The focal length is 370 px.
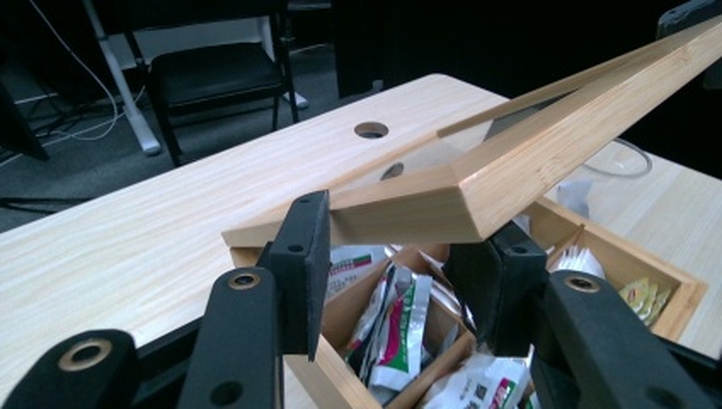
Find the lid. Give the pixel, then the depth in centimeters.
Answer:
(528, 161), 8.6 centimeters

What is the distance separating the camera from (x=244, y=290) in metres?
0.07

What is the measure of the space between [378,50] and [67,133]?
1523mm

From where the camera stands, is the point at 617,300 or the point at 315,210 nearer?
the point at 617,300

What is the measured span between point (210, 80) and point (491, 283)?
1.27 metres

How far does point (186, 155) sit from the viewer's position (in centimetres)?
158.5

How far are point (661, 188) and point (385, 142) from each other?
0.34m

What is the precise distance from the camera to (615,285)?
27.8 centimetres

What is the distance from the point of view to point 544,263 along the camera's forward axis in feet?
0.24

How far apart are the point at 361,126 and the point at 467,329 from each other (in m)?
0.39

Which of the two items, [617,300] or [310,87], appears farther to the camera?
[310,87]

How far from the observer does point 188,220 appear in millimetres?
388

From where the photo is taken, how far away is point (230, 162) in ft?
1.55

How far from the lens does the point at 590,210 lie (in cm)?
34.7

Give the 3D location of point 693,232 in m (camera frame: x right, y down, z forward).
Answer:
(0.348, 0.029, 0.383)

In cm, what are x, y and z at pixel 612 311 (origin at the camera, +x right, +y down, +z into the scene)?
(4.2, 1.8, 6.1)

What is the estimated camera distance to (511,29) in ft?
3.61

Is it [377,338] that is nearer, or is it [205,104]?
[377,338]
